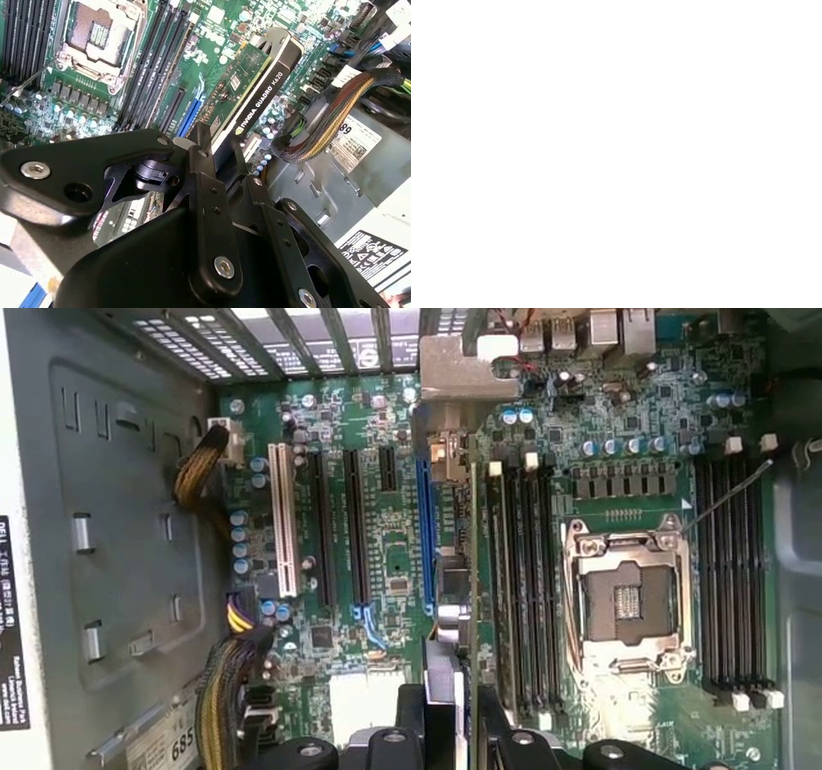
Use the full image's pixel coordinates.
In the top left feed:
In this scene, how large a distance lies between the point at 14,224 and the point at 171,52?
22.9 centimetres

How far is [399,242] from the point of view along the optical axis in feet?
0.624

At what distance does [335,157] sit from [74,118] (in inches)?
11.02

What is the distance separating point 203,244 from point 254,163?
26.1 cm

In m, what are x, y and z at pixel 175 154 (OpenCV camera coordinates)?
(-0.014, 0.001, 0.118)

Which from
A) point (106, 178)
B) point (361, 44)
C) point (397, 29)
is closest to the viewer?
point (106, 178)

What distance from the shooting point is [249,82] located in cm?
13.0

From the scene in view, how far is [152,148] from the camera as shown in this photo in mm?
102

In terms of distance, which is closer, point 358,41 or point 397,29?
point 397,29

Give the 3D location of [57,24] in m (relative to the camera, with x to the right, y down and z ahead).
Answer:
(-0.142, -0.125, 0.243)

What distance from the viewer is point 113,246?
0.063 metres

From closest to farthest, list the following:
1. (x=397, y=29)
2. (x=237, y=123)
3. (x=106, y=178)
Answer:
(x=106, y=178)
(x=237, y=123)
(x=397, y=29)

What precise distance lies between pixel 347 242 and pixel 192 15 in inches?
9.20

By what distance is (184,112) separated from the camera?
0.289 m

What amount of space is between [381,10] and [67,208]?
0.301 metres

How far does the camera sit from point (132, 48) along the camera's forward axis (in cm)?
25.3

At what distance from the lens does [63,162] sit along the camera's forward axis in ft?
0.235

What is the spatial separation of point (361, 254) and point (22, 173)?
227 millimetres

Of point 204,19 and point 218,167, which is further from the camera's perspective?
point 204,19

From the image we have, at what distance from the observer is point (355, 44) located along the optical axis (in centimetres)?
24.7

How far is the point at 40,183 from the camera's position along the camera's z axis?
0.062 m

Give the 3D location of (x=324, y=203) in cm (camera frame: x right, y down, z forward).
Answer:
(10.3, 4.3, 21.8)

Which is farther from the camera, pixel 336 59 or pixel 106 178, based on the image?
pixel 336 59
